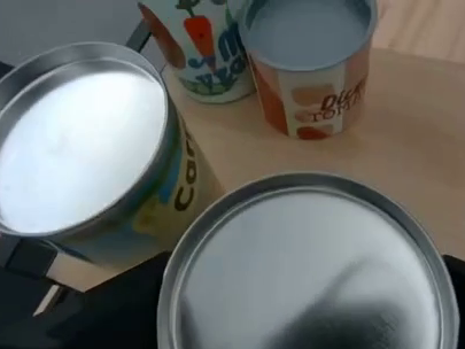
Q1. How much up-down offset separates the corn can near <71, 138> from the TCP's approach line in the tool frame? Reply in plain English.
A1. Move 3.8 centimetres up.

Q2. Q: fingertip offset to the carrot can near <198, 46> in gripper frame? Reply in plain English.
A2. To get to the carrot can near <198, 46>: 5.2 centimetres left, 6.9 centimetres up and 10.9 centimetres forward.

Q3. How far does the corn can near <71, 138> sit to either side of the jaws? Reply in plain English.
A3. Estimate: 7.3 centimetres left.

